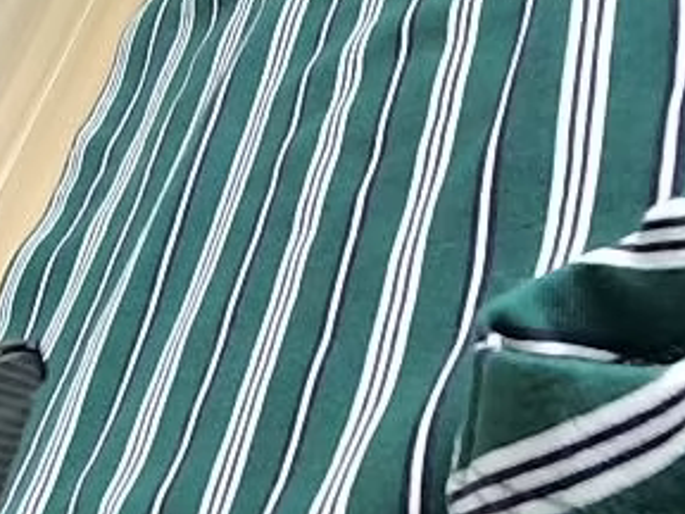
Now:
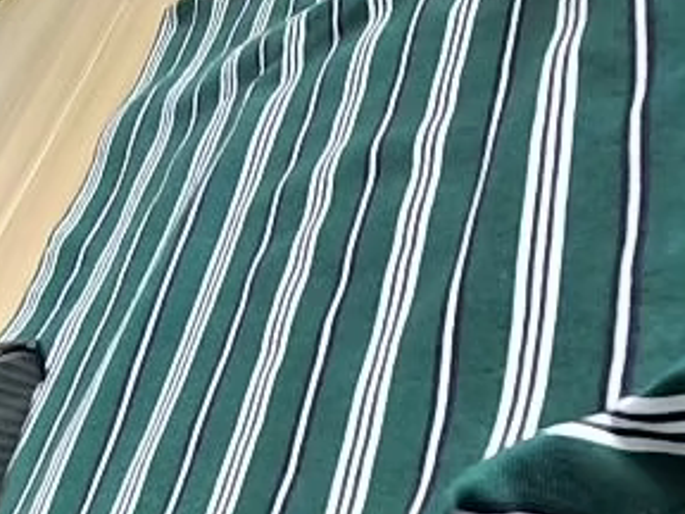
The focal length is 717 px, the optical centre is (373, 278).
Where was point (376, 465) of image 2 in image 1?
[413, 324]
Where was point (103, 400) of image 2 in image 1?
[136, 287]
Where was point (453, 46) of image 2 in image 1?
out of view
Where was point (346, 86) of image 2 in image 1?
out of view
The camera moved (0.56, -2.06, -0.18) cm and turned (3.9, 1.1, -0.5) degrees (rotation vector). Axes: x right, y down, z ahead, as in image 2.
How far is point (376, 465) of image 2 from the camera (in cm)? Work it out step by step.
In image 1: (413, 324)
Lens distortion: small
With the camera's turn undone = (413, 324) rotated by (-3.9, -1.1, 0.5) degrees = (399, 374)
Disparity in y = 374 - 465 = -91 px
Pixels from centre = 374 - 278 = 96 px
Depth = (focal length * move down - pixels from centre * move ahead) / disparity = (717 * (-2.06) - 96 * (-0.18)) / (-91) = (-1477.02 - (-17.28)) / (-91) = -1459.74 / (-91) = 16.0 cm
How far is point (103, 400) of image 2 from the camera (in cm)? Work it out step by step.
In image 1: (136, 287)
Lens distortion: small
With the camera's turn undone = (136, 287) rotated by (-3.9, -1.1, 0.5) degrees = (120, 334)
Disparity in y = 334 - 400 = -66 px
Pixels from centre = 334 - 278 = 56 px
Depth = (focal length * move down - pixels from centre * move ahead) / disparity = (717 * (-2.06) - 56 * (-0.18)) / (-66) = (-1477.02 - (-10.08)) / (-66) = -1466.94 / (-66) = 22.2 cm
